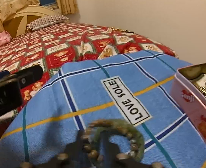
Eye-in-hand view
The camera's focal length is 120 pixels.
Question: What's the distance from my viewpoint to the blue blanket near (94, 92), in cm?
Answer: approx. 17.9 centimetres

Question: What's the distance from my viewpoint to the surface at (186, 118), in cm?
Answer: approx. 14.4 centimetres

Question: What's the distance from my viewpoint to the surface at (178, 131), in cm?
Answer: approx. 12.7 centimetres

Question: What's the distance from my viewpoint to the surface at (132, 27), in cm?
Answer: approx. 151.9 centimetres

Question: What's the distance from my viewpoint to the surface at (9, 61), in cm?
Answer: approx. 40.8 centimetres

